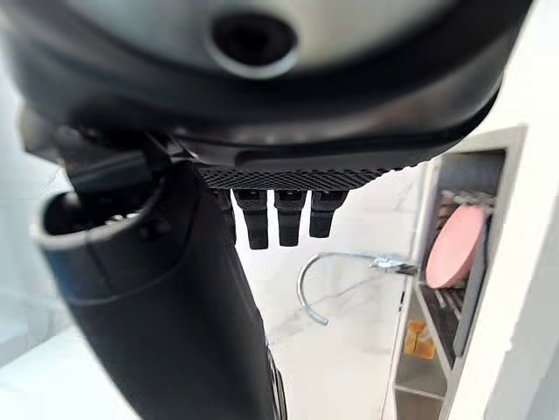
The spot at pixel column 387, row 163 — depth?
approx. 7.0 cm

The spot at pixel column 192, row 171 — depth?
approx. 6.5 cm

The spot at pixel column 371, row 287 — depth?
approx. 75.6 cm

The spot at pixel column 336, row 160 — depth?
approx. 6.9 cm

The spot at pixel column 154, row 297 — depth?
approx. 5.3 cm

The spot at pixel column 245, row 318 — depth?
approx. 7.5 cm

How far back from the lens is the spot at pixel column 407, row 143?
approx. 6.3 cm

